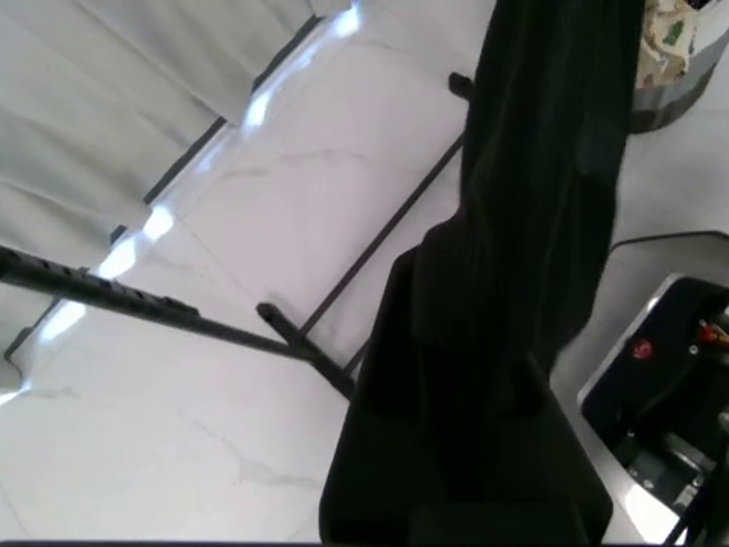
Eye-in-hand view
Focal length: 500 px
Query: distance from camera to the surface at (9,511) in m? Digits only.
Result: 1.29
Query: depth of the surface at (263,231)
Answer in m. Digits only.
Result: 1.28
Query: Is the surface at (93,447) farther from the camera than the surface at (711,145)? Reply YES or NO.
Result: YES
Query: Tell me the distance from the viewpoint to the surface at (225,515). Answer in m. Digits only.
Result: 1.11
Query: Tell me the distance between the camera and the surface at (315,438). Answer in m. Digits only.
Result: 1.09
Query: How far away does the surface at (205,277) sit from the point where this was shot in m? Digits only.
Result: 1.30
